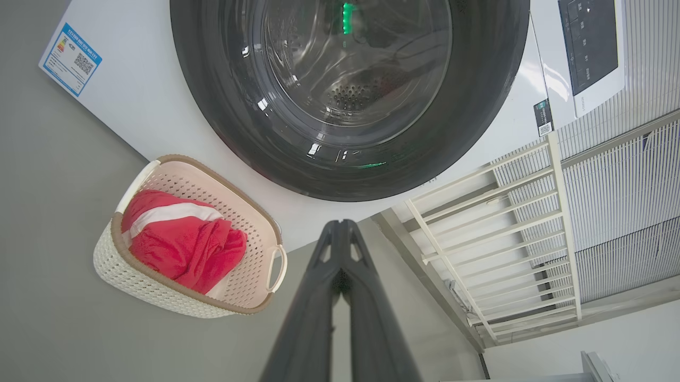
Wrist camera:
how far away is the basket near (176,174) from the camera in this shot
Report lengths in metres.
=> 0.466
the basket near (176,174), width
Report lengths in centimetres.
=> 28.5
